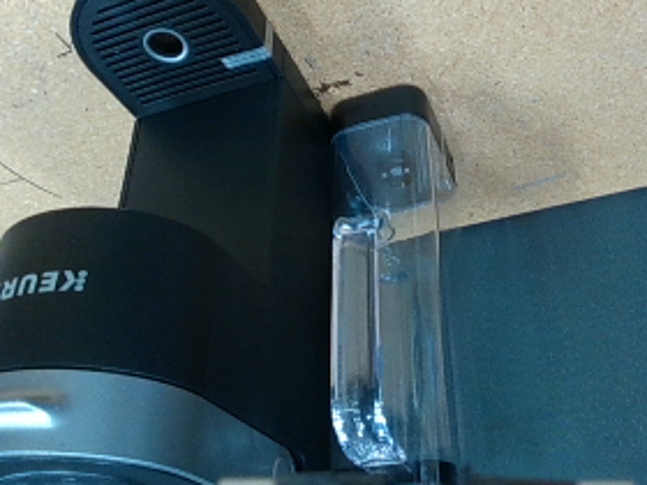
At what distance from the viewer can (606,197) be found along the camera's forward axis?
638 millimetres

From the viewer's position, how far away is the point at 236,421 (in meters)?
0.333

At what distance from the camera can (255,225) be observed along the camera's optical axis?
1.375ft

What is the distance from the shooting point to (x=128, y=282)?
308 mm

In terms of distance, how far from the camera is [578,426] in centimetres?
56.9

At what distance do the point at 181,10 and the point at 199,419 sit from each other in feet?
0.835

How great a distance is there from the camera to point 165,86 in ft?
1.609

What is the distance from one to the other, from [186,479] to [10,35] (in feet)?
1.141

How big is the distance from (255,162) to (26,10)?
18.6 cm

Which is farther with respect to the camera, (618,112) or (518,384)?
(518,384)

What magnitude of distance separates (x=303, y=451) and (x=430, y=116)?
0.872 feet

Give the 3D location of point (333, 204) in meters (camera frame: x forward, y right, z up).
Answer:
(0.510, 0.008, 0.028)

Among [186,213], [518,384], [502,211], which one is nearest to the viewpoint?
[186,213]

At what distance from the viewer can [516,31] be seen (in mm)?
479

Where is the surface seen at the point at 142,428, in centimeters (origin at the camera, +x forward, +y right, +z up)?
(28.2, -7.1, -7.3)

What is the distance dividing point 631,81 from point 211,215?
325 mm

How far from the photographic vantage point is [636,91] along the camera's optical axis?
52.6cm

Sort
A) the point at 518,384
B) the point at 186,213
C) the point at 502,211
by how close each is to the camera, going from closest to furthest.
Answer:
the point at 186,213, the point at 518,384, the point at 502,211

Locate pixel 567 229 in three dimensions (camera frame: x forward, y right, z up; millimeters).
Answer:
(644, 224, 12)

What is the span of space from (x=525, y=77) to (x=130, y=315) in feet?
1.144

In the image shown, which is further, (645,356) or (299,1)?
(645,356)

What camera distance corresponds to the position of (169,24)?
44.3 cm

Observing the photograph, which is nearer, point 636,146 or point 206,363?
point 206,363
